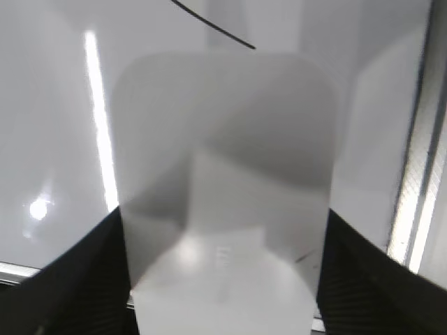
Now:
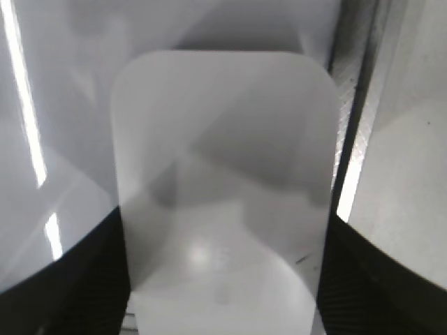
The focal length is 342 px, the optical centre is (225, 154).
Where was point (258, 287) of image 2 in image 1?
hidden
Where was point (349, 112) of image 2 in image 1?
[423, 167]
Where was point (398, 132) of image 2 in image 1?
out of view
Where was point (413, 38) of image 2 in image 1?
out of view
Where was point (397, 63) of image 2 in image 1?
out of view
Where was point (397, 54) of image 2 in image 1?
out of view
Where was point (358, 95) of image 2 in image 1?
[430, 156]
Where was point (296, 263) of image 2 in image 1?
moved
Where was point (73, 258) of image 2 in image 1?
on the gripper
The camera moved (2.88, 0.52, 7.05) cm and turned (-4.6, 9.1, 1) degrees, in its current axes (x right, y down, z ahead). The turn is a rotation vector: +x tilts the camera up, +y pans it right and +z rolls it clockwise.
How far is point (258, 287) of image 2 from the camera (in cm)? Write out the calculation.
Same point in image 1: hidden, so can't triangulate
Estimated depth ≈ 10.7 cm
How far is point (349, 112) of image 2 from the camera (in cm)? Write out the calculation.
Same point in image 1: (423, 167)
Lens distortion: small
With the camera's turn undone = (423, 167) rotated by (4.6, -9.1, -1) degrees = (356, 137)
Shift in y = 137 - 112 = 25 px
Pixels from centre = 137 - 154 = -17 px
Depth = (focal length · move down - pixels from centre · move ahead) / shift = (342 · 0.52 - (-17) · 7.05) / 25 = (177.84 - (-119.85)) / 25 = 297.69 / 25 = 11.9 cm
